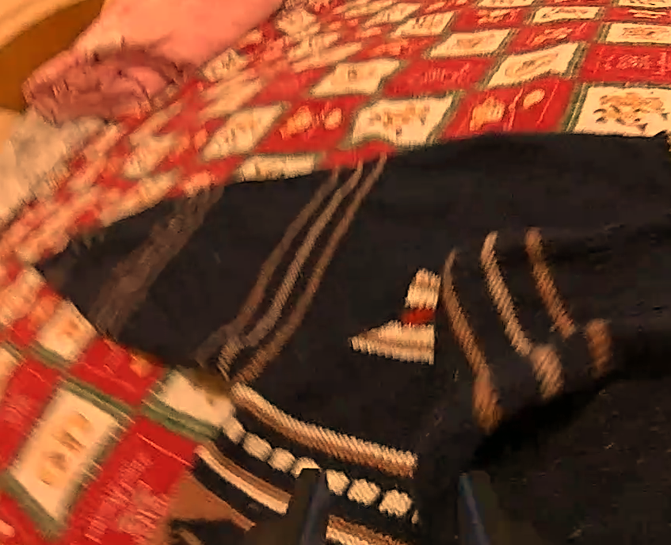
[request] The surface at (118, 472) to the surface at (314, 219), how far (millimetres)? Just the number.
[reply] 184
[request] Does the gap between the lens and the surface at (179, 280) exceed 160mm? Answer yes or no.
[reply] yes
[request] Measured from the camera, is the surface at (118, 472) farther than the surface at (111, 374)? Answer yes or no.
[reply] no
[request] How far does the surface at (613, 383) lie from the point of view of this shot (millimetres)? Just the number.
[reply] 139
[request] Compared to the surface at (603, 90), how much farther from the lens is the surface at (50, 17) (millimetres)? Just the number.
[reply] 741
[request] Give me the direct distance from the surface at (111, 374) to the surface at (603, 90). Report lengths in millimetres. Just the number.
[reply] 386
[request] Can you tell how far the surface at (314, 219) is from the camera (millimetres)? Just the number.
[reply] 297
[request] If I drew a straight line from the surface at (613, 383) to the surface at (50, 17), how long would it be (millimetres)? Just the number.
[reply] 1471
